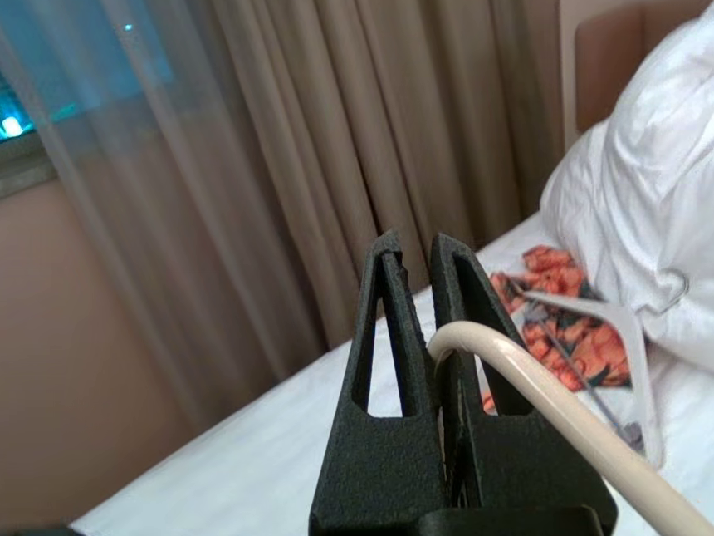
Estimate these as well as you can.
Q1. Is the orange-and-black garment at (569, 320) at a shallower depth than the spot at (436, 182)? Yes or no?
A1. Yes.

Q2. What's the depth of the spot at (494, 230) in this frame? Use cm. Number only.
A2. 204

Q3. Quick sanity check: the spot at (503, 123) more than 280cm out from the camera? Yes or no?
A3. No.

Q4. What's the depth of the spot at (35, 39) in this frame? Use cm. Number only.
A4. 130

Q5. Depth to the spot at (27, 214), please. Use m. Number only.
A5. 1.39

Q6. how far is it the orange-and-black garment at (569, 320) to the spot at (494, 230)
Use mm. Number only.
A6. 1119

